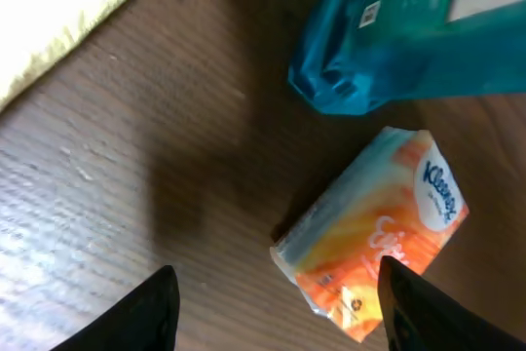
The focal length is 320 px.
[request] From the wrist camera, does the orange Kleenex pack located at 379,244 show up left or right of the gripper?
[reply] right
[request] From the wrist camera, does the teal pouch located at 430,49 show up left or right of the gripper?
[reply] right
